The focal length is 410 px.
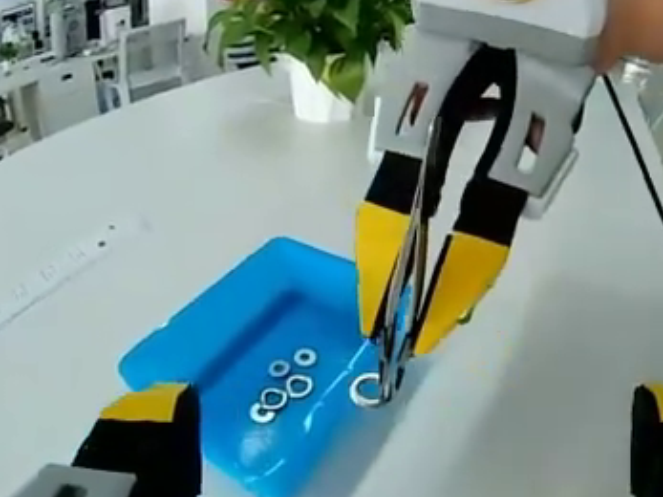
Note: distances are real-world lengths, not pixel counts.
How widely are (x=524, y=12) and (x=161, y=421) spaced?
0.552 ft

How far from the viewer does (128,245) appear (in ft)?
1.335

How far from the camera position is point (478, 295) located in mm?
128

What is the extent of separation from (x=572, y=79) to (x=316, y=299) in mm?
248

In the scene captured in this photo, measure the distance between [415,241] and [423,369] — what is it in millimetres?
158

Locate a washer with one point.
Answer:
(367,394)

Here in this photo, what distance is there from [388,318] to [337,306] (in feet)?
0.576

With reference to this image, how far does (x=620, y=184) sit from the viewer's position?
0.485 meters

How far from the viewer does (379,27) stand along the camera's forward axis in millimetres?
562

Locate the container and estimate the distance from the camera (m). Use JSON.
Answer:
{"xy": [205, 343], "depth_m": 0.274}

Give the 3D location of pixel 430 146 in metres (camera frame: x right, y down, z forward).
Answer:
(0.037, -0.039, 0.146)

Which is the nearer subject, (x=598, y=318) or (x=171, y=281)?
(x=598, y=318)

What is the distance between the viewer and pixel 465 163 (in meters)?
0.547

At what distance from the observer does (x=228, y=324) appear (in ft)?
0.949

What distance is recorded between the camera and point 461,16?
0.131 meters

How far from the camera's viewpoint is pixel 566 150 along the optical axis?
0.128 metres

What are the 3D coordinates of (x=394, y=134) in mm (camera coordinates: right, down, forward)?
(24, -44, 151)

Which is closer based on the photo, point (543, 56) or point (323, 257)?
point (543, 56)

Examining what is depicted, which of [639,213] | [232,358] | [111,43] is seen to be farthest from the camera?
[111,43]
